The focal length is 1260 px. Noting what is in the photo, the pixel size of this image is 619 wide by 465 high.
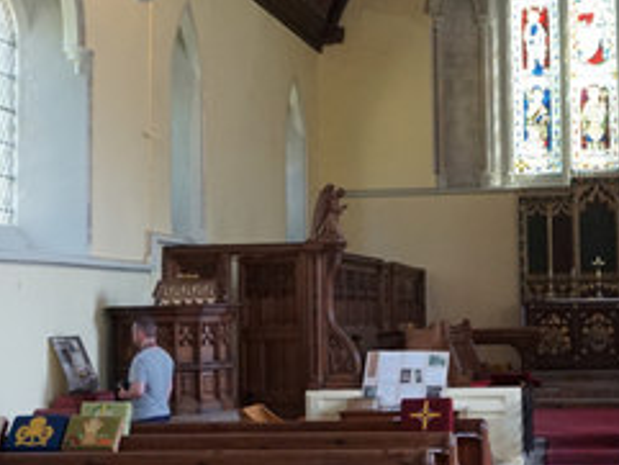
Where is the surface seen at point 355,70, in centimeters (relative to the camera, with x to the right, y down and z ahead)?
(68, -235, 1838)

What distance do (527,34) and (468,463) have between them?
11.5 meters

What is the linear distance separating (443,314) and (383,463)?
1194 cm

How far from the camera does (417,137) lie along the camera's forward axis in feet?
59.5

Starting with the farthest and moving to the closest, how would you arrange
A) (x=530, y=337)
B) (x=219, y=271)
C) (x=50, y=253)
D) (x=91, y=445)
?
(x=530, y=337) → (x=219, y=271) → (x=50, y=253) → (x=91, y=445)

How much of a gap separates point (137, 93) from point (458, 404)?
4.36 m

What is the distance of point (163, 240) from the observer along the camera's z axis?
12438mm

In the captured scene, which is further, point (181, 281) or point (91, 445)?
point (181, 281)

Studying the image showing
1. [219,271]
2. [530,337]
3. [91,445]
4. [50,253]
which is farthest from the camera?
[530,337]

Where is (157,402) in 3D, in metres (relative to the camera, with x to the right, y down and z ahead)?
(-0.96, 1.10, 8.38)

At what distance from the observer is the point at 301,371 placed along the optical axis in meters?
11.7

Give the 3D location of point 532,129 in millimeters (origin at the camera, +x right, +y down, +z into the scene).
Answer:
(3234, -1493, 18017)

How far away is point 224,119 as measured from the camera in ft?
47.1

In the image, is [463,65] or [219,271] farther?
[463,65]

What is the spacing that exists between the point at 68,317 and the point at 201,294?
1.08 meters

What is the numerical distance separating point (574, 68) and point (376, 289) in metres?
5.33

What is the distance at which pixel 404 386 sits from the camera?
9214 millimetres

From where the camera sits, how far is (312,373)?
452 inches

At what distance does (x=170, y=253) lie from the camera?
12.2m

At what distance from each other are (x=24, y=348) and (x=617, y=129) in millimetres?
10541

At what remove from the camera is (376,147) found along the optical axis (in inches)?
720

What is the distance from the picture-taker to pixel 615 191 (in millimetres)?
16852

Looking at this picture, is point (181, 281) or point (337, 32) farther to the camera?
point (337, 32)
